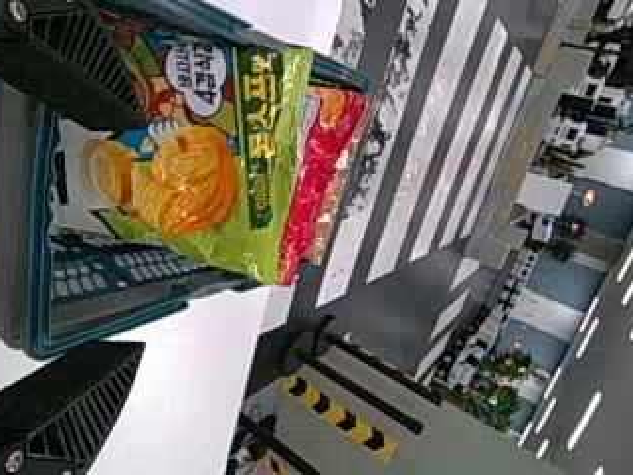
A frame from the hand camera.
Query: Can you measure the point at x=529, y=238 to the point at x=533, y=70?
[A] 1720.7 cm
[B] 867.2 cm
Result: B
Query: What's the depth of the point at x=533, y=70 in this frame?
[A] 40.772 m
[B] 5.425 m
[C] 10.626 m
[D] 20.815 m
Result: B
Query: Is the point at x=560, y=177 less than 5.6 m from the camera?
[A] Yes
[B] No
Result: B
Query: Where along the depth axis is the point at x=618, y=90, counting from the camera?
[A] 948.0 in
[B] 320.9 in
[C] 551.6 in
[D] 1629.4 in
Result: B
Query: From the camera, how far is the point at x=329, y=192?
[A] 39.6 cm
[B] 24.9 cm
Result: A
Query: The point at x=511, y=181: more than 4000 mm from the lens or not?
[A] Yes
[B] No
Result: A
